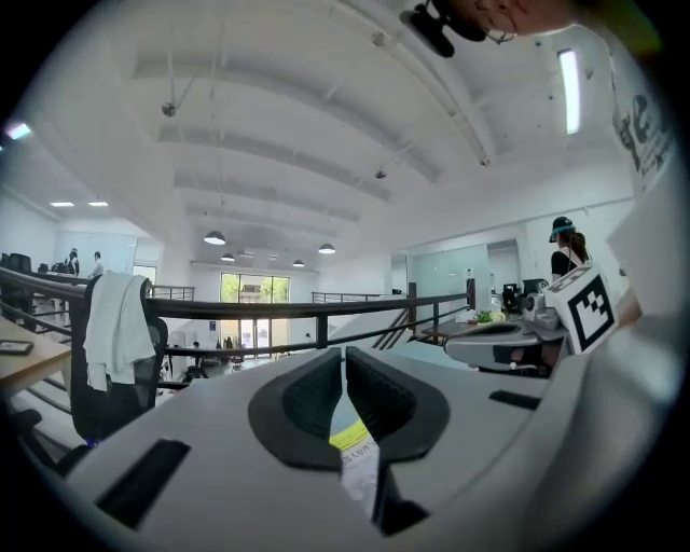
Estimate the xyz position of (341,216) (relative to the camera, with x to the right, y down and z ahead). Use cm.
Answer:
(-9.1, -190.3, 532.1)

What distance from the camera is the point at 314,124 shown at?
2201 millimetres

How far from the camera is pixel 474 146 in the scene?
187.8 centimetres

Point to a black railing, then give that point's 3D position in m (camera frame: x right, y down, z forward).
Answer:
(271, 309), at (-0.360, 0.187, 0.754)

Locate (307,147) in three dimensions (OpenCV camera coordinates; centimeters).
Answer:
(-72.0, -250.3, 273.5)

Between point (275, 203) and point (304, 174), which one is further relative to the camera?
point (275, 203)

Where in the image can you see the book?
[358,458]

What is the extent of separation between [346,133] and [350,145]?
0.971ft

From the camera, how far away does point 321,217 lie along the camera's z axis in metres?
5.385

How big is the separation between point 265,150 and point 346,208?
120.65 inches

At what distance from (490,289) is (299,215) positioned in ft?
20.676

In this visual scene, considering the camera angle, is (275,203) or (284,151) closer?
(284,151)

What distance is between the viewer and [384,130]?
2275 millimetres

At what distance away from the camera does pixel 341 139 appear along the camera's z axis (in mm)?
2568

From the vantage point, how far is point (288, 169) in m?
3.311

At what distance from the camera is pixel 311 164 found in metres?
3.162

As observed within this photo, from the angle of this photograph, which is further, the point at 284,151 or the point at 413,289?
the point at 413,289

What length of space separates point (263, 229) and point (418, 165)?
213.45 inches

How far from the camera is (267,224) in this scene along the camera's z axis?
16.851 feet
